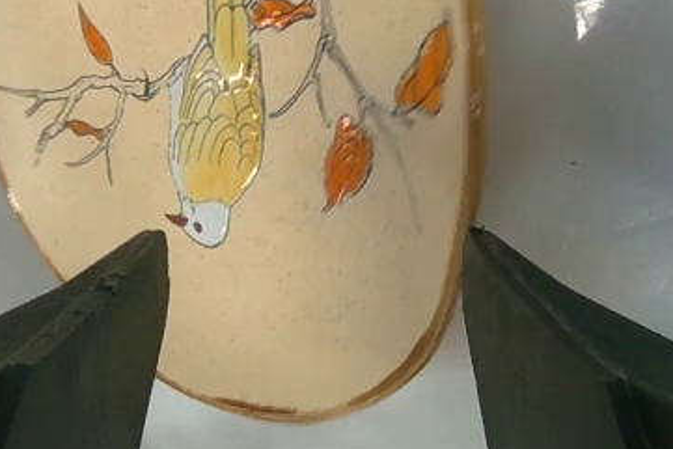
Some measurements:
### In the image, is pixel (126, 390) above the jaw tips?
no

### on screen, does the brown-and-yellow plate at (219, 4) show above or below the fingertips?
above

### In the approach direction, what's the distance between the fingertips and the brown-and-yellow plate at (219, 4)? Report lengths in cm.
8.6 centimetres

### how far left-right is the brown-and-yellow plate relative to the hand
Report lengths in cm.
2.8 centimetres to the left

